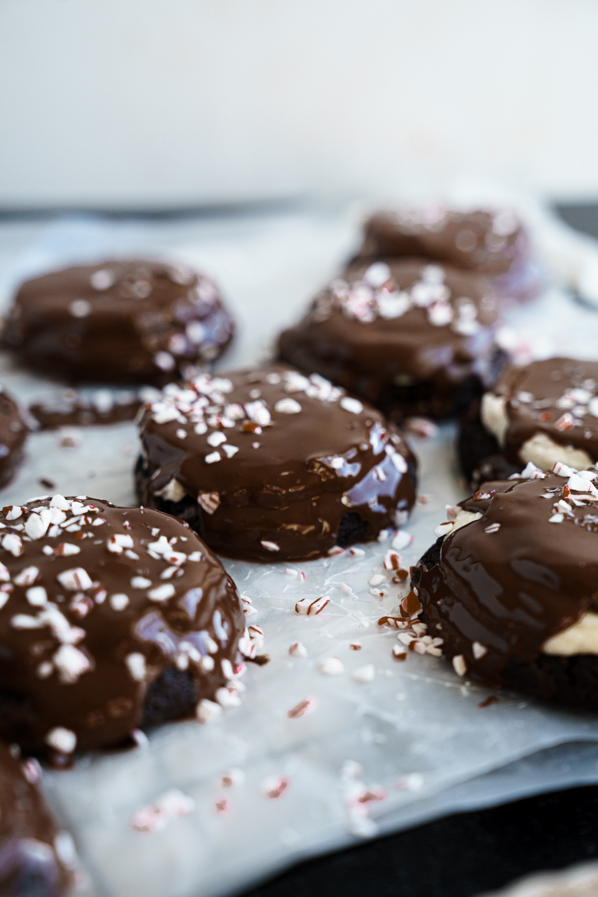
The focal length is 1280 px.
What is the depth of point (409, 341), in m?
0.348
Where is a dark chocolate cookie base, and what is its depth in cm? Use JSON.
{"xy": [195, 512], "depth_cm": 29.5}
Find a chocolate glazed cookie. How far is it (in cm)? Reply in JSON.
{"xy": [273, 465], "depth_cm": 29.1}
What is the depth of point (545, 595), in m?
0.254
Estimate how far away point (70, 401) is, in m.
0.365
